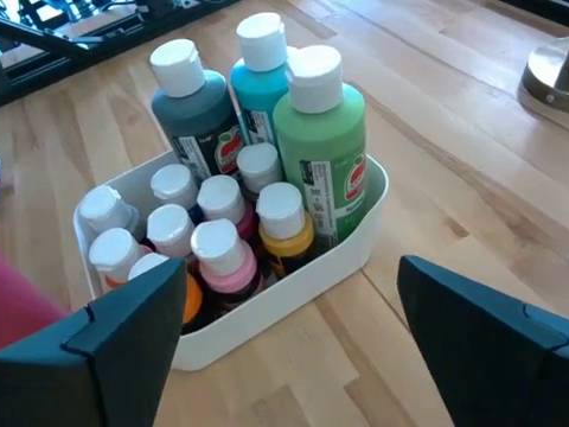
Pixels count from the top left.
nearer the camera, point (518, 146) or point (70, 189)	point (518, 146)
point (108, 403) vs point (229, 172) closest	point (108, 403)
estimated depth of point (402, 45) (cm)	46.7
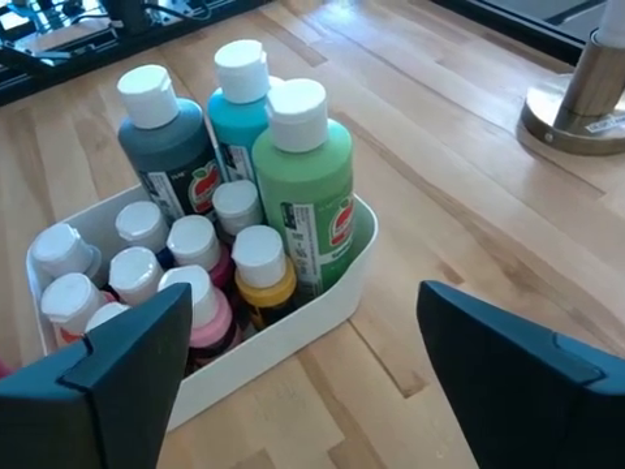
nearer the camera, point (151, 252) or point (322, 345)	point (151, 252)
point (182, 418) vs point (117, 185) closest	point (182, 418)
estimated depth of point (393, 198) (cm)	36.9
